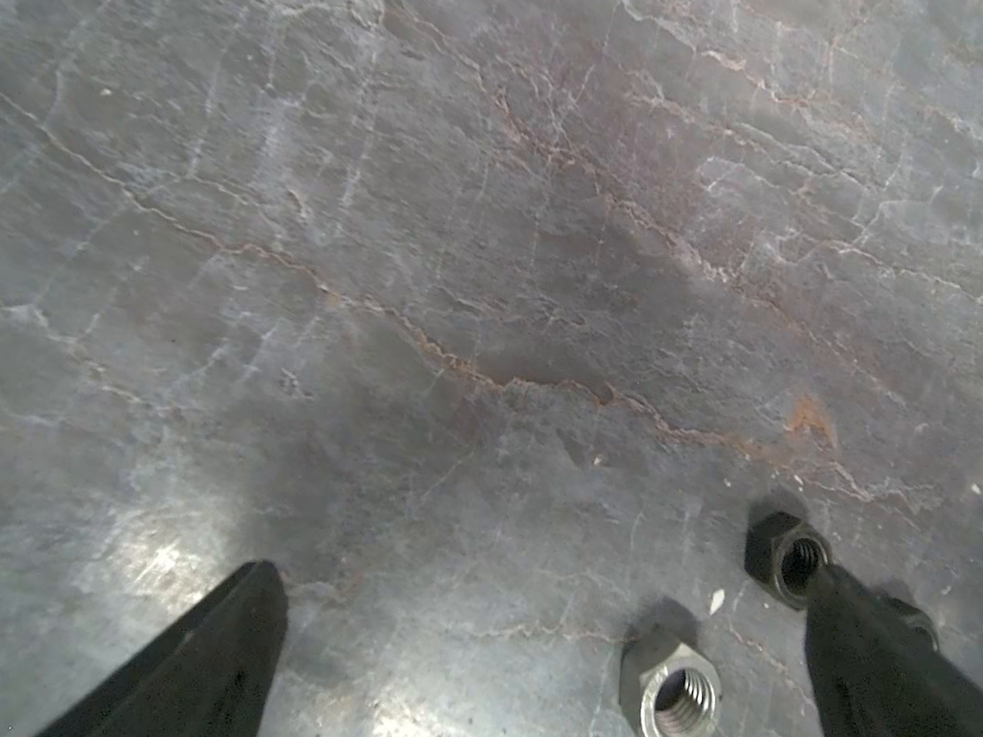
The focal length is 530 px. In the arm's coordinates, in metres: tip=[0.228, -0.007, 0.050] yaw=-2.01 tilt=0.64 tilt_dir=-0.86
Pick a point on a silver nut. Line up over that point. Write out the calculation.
Silver nut: pixel (672, 690)
Going straight down, the gripper lands at: (482, 524)
Offset right in the picture ≈ 0.052 m
Offset up in the picture ≈ -0.044 m
Picture right, in the arm's axes = (cos(yaw), sin(yaw)) = (cos(-2.01), sin(-2.01)) = (-0.425, -0.905)
Picture up, in the arm's axes = (-sin(yaw), cos(yaw)) = (0.905, -0.425)
Move = offset right * picture right + offset up * picture up = 0.052 * (-0.425, -0.905) + (-0.044) * (0.905, -0.425) = (-0.062, -0.028) m
Target = tip + move = (0.228, -0.007) + (-0.062, -0.028) = (0.166, -0.035) m
Distance to move = sqrt((-0.062)^2 + (-0.028)^2) = 0.068 m
Lined up already (within 0.02 m)? 0.068 >= 0.02, so no
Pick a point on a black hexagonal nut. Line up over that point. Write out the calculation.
Black hexagonal nut: pixel (788, 552)
Going straight down, the gripper lands at: (482, 524)
Offset right in the picture ≈ 0.091 m
Offset up in the picture ≈ -0.015 m
Picture right, in the arm's axes = (cos(yaw), sin(yaw)) = (cos(-2.01), sin(-2.01)) = (-0.425, -0.905)
Picture up, in the arm's axes = (-sin(yaw), cos(yaw)) = (0.905, -0.425)
Move = offset right * picture right + offset up * picture up = 0.091 * (-0.425, -0.905) + (-0.015) * (0.905, -0.425) = (-0.052, -0.076) m
Target = tip + move = (0.228, -0.007) + (-0.052, -0.076) = (0.176, -0.083) m
Distance to move = sqrt((-0.052)^2 + (-0.076)^2) = 0.092 m
Lined up already (within 0.02 m)? 0.092 >= 0.02, so no
